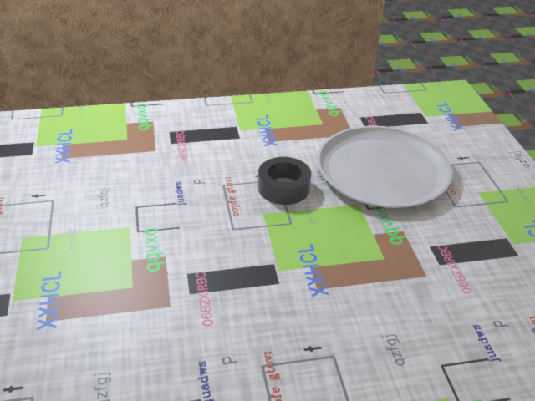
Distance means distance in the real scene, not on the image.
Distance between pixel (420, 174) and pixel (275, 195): 15.2 cm
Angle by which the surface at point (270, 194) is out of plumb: 0°
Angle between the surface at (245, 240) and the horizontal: 0°
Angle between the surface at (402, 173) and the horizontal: 0°
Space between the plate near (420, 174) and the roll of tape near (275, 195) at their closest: 1.2 cm
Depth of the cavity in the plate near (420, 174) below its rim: 0.9 cm
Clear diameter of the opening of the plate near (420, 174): 12.8 cm
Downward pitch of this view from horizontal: 40°
